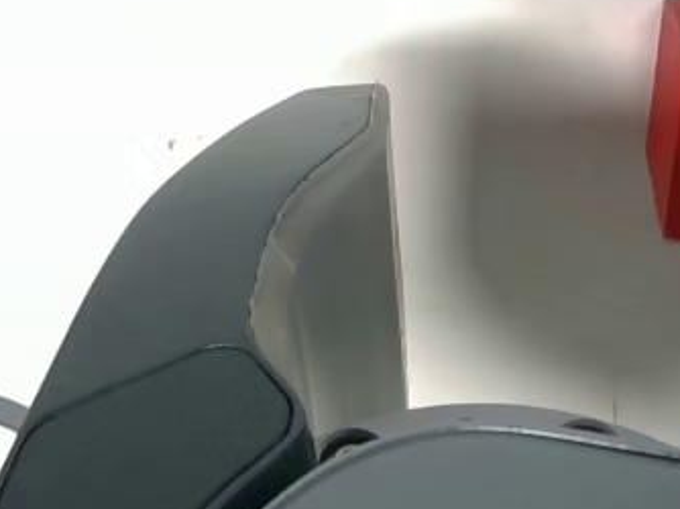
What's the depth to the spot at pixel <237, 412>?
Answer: 7.1 cm.
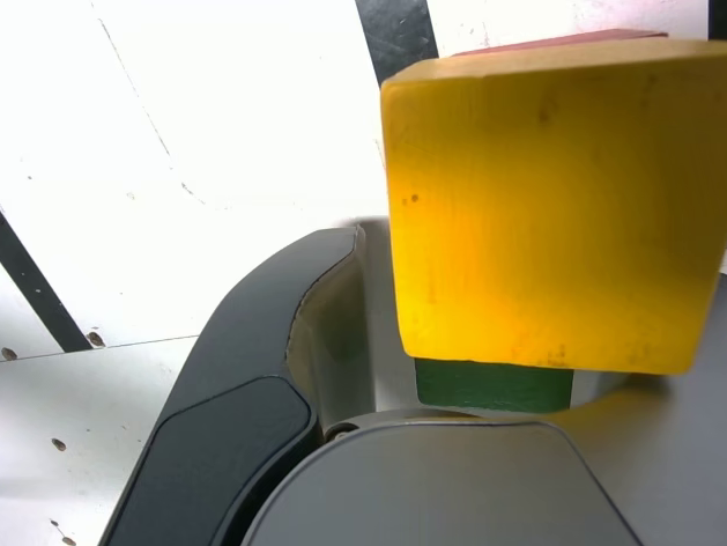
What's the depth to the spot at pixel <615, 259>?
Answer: 5.7 cm.
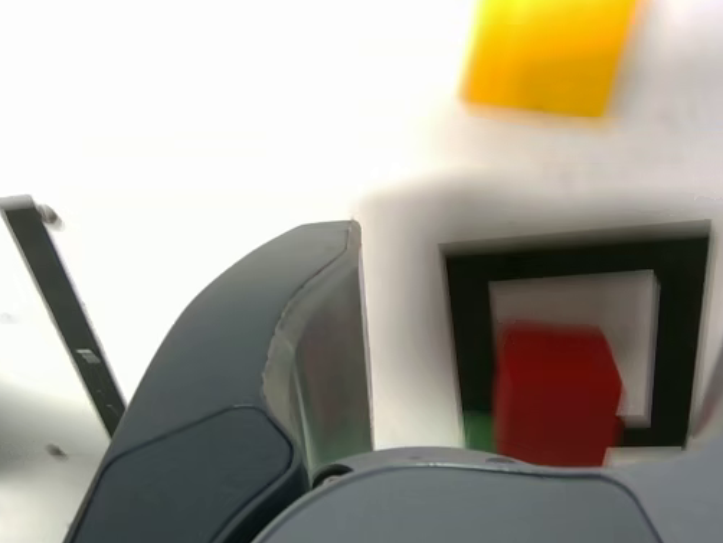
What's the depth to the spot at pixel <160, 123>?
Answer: 21.8 cm.
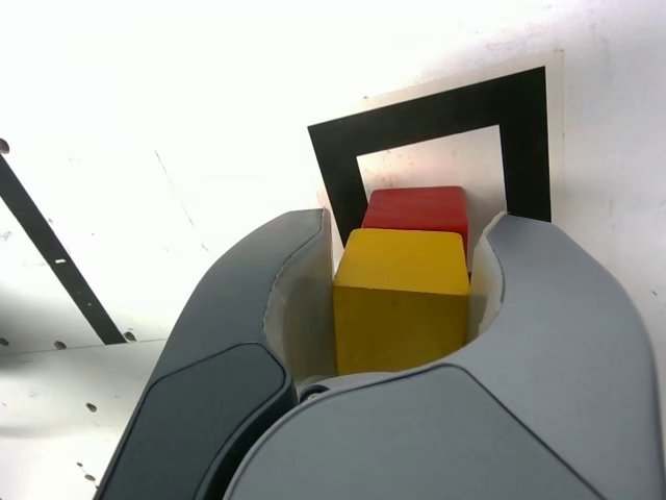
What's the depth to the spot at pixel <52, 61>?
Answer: 18.9 cm.
